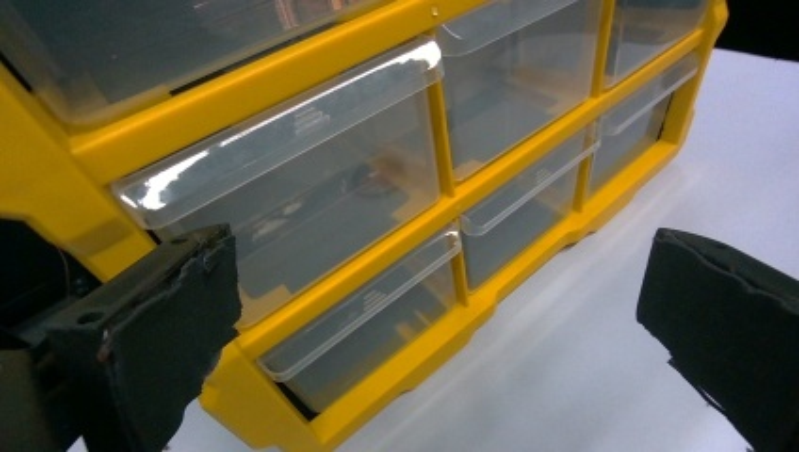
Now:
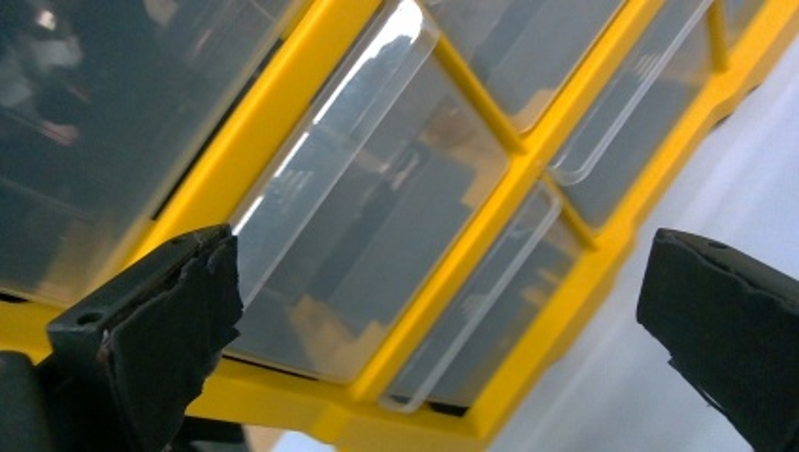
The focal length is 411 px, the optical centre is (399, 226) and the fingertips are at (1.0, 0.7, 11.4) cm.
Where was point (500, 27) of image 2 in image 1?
[473, 100]
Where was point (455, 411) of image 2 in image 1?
[305, 413]
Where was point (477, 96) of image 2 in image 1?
[440, 139]
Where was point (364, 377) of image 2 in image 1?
[252, 333]
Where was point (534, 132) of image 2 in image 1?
[462, 184]
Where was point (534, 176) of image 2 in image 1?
[451, 216]
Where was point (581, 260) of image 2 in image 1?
[452, 310]
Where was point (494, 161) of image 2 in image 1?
[427, 194]
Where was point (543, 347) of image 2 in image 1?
[396, 378]
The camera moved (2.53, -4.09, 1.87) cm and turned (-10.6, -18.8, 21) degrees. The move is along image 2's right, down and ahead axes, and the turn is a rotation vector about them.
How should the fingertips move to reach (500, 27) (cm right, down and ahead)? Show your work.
Same point in image 1: (473, 100)
Lens distortion: small
Without the rotation = (473, 100) rotated by (10.6, 18.8, -21) degrees = (558, -58)
Shift in y = -58 - 27 = -85 px
Pixels from centre = -58 - 226 = -284 px
Depth = (focal length * move down - pixels from centre * move ahead) / shift = (411 * (-4.09) - (-284) * 1.87) / (-85) = (-1680.99 - (-531.08)) / (-85) = -1149.91 / (-85) = 13.5 cm
Right of the camera = (x - centre x) * depth / focal length = (500 - 399) * 13.5 / 411 = 3.3 cm
Down from the camera = (y - centre y) * depth / focal length = (27 - 226) * 13.5 / 411 = -6.5 cm
From the fingertips = (right, down, depth) - fingertips = (3.3, -6.5, 13.5) - (1.0, 0.7, 11.4) = (2.3, -7.2, 2.1) cm
Between the fingers? no
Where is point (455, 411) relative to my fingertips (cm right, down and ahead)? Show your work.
Same point in image 1: (305, 413)
Lens distortion: small
Without the rotation = (305, 413) rotated by (10.6, 18.8, -21) degrees = (496, 325)
Shift in y = 325 - 411 = -86 px
Pixels from centre = 325 - 226 = 99 px
Depth = (focal length * move down - pixels from centre * move ahead) / shift = (411 * (-4.09) - 99 * 1.87) / (-86) = (-1680.99 - 185.13) / (-86) = -1866.12 / (-86) = 21.7 cm
Right of the camera = (x - centre x) * depth / focal length = (455 - 399) * 21.7 / 411 = 3.0 cm
Down from the camera = (y - centre y) * depth / focal length = (411 - 226) * 21.7 / 411 = 9.8 cm
From the fingertips = (right, down, depth) - fingertips = (3.0, 9.8, 21.7) - (1.0, 0.7, 11.4) = (2.0, 9.1, 10.3) cm
Between the fingers? no
